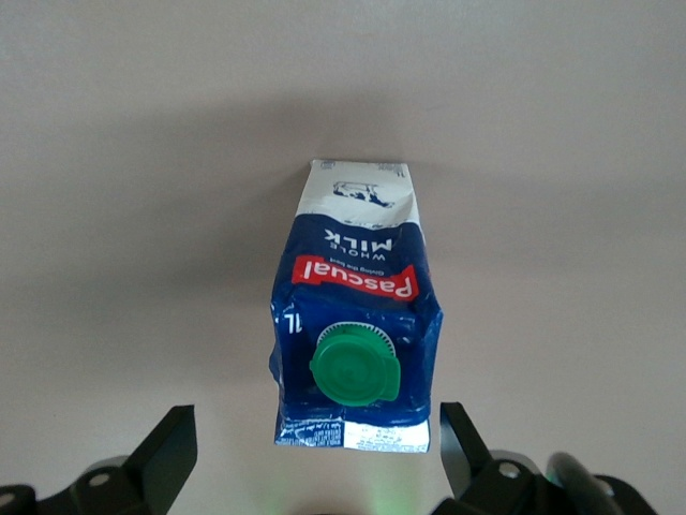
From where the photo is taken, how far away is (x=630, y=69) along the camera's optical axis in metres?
0.30

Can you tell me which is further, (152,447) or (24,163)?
(24,163)

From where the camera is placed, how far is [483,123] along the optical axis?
1.031 ft

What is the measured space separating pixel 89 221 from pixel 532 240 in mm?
382

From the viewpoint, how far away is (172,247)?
0.36 metres

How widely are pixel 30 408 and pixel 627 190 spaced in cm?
63.1

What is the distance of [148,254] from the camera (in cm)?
36.8

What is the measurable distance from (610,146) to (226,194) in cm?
30.7

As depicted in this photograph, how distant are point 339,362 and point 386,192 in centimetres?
14.2

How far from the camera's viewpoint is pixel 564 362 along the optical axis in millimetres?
417

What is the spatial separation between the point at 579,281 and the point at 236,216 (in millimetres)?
311

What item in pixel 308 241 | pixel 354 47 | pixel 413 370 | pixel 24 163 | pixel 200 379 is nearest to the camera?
pixel 413 370

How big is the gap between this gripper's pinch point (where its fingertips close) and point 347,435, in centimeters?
2.4

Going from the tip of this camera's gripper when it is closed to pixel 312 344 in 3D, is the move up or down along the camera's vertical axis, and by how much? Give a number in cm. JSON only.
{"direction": "up", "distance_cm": 2.5}

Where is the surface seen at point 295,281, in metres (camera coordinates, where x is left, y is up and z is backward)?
(0.021, -0.009, -0.174)

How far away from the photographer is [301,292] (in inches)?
6.64

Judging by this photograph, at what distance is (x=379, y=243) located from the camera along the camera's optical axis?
0.22 m

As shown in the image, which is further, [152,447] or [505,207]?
[505,207]

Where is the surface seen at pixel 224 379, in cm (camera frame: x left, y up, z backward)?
(12.6, -12.5, -43.2)

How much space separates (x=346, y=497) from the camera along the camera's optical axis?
52.0cm

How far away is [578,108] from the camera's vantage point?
12.15 inches

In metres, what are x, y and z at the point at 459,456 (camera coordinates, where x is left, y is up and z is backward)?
(-0.034, -0.059, -0.124)

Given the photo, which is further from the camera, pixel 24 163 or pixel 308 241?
pixel 24 163

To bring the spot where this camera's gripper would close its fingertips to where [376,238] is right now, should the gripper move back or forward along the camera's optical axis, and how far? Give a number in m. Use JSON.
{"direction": "forward", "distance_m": 0.060}

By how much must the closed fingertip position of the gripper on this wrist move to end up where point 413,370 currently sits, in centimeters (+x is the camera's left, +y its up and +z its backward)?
(-3.8, 1.5, -0.2)

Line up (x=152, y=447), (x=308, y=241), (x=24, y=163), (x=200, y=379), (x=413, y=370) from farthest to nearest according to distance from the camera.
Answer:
(x=200, y=379), (x=24, y=163), (x=308, y=241), (x=413, y=370), (x=152, y=447)

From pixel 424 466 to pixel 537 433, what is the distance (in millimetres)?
134
